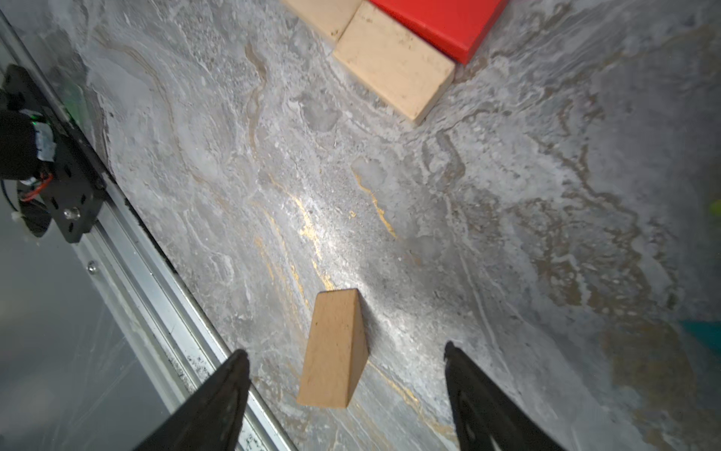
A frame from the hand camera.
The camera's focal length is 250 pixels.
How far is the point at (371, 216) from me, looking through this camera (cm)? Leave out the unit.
14.8
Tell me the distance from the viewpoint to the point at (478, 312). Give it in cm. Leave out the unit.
13.2
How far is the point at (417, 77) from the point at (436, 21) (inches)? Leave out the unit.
1.0
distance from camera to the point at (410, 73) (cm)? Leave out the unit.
12.4
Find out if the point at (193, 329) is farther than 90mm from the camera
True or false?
True
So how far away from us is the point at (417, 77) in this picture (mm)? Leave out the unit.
123
